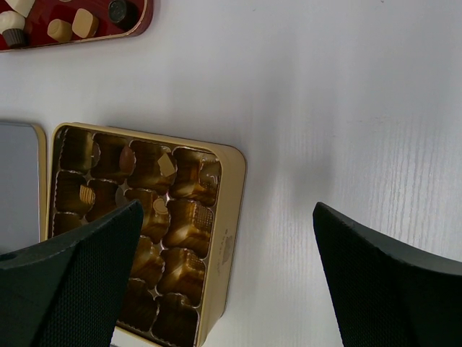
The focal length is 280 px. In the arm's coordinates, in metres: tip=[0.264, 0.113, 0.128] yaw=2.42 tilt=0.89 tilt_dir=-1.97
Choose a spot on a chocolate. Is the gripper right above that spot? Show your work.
Chocolate: pixel (128, 19)
Where the gripper would land: (273, 187)
Offset right in the picture ≈ -0.145 m
Offset up in the picture ≈ 0.163 m
Picture right, in the arm's axes = (cos(yaw), sin(yaw)) = (cos(2.42), sin(2.42)) = (-0.751, 0.661)
Picture up, in the arm's axes = (-sin(yaw), cos(yaw)) = (-0.661, -0.751)
Move = offset right × picture right + offset up × picture up = -0.145 × (-0.751, 0.661) + 0.163 × (-0.661, -0.751) = (0.001, -0.218) m
Target = tip + move = (0.264, 0.113) + (0.001, -0.218) = (0.265, -0.105) m
Length of the move = √(0.001² + (-0.218)²) = 0.218 m
Lined up (within 0.02 m)? 0.218 ≥ 0.02, so no
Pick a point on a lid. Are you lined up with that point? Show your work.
Lid: pixel (23, 147)
Where the gripper would land: (273, 187)
Offset right in the picture ≈ -0.328 m
Offset up in the picture ≈ 0.039 m
Picture right, in the arm's axes = (cos(yaw), sin(yaw)) = (cos(2.42), sin(2.42)) = (-0.751, 0.661)
Picture up, in the arm's axes = (-sin(yaw), cos(yaw)) = (-0.661, -0.751)
Move = offset right × picture right + offset up × picture up = -0.328 × (-0.751, 0.661) + 0.039 × (-0.661, -0.751) = (0.221, -0.246) m
Target = tip + move = (0.264, 0.113) + (0.221, -0.246) = (0.485, -0.133) m
Length of the move = √(0.221² + (-0.246)²) = 0.331 m
Lined up (within 0.02 m)? 0.331 ≥ 0.02, so no
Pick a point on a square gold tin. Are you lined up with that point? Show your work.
Square gold tin: pixel (105, 166)
Where the gripper would land: (273, 187)
Offset right in the picture ≈ -0.155 m
Offset up in the picture ≈ 0.017 m
Picture right, in the arm's axes = (cos(yaw), sin(yaw)) = (cos(2.42), sin(2.42)) = (-0.751, 0.661)
Picture up, in the arm's axes = (-sin(yaw), cos(yaw)) = (-0.661, -0.751)
Move = offset right × picture right + offset up × picture up = -0.155 × (-0.751, 0.661) + 0.017 × (-0.661, -0.751) = (0.105, -0.115) m
Target = tip + move = (0.264, 0.113) + (0.105, -0.115) = (0.369, -0.002) m
Length of the move = √(0.105² + (-0.115)²) = 0.156 m
Lined up (within 0.02 m)? 0.156 ≥ 0.02, so no
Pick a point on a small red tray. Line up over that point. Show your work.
Small red tray: pixel (48, 12)
Where the gripper would land: (273, 187)
Offset right in the picture ≈ -0.267 m
Offset up in the picture ≈ 0.196 m
Picture right, in the arm's axes = (cos(yaw), sin(yaw)) = (cos(2.42), sin(2.42)) = (-0.751, 0.661)
Picture up, in the arm's axes = (-sin(yaw), cos(yaw)) = (-0.661, -0.751)
Move = offset right × picture right + offset up × picture up = -0.267 × (-0.751, 0.661) + 0.196 × (-0.661, -0.751) = (0.071, -0.324) m
Target = tip + move = (0.264, 0.113) + (0.071, -0.324) = (0.335, -0.211) m
Length of the move = √(0.071² + (-0.324)²) = 0.332 m
Already lined up (within 0.02 m)? 0.332 ≥ 0.02, so no
